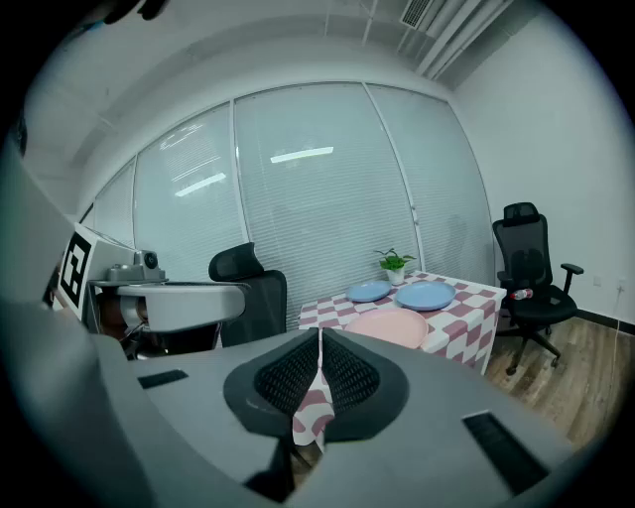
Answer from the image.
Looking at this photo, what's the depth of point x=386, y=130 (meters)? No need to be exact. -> 0.89 meters.
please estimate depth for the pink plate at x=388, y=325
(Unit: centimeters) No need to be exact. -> Close to 46 centimeters.
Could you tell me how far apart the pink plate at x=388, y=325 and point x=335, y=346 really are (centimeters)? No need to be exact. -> ~48 centimeters
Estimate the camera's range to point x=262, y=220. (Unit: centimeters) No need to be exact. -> 88 centimeters.
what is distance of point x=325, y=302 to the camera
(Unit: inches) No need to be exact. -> The camera is 33 inches from point x=325, y=302.
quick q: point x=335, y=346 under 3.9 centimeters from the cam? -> No
